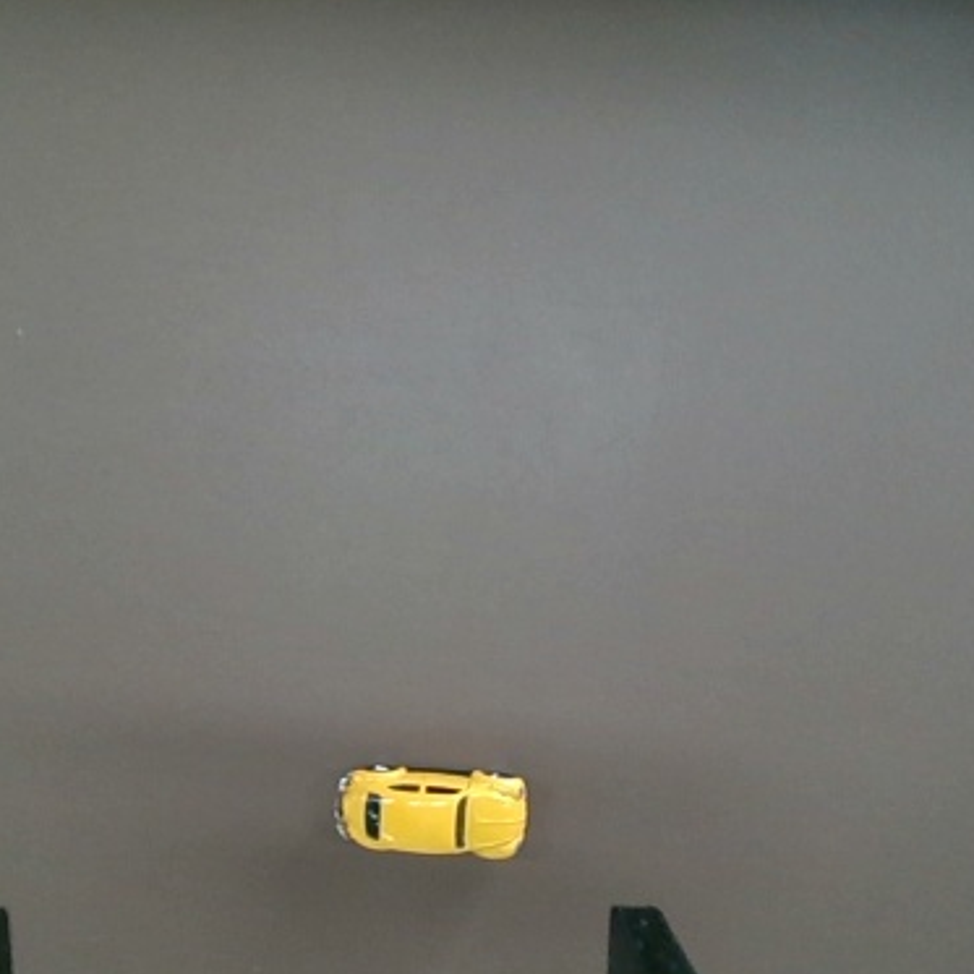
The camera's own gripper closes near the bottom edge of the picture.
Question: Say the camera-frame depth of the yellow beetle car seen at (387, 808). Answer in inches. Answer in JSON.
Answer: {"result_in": 22.4}

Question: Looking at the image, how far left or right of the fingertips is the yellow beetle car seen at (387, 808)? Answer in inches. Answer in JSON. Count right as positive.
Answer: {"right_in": 0.6}

